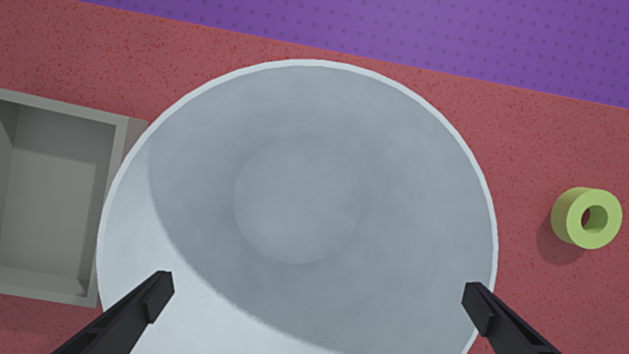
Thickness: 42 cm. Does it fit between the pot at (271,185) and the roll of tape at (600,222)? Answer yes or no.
No.

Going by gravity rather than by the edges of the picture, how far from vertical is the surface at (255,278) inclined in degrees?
16

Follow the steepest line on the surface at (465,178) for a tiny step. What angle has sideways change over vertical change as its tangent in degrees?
0

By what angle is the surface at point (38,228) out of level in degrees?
0

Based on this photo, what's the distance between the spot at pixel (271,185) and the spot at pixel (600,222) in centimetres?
36

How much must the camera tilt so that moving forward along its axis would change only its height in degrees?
8

